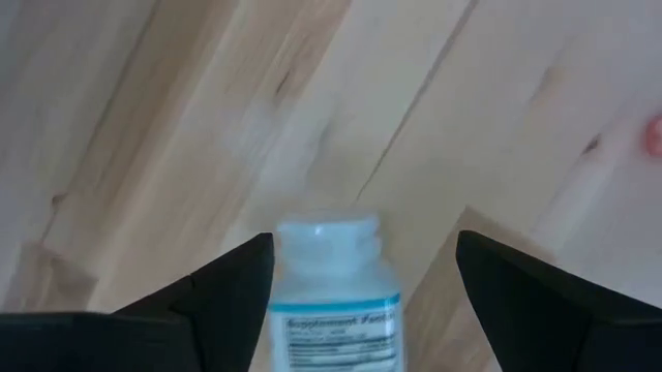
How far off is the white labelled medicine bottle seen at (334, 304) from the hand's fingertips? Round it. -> The gap is 2 centimeters.
